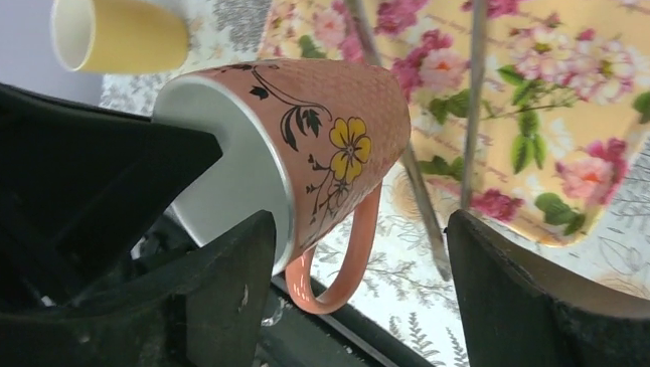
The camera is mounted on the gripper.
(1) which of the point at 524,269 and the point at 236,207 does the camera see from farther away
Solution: The point at 236,207 is more distant.
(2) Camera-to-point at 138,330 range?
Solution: 6.5 cm or so.
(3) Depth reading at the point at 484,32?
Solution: Somewhere near 27.1 cm.
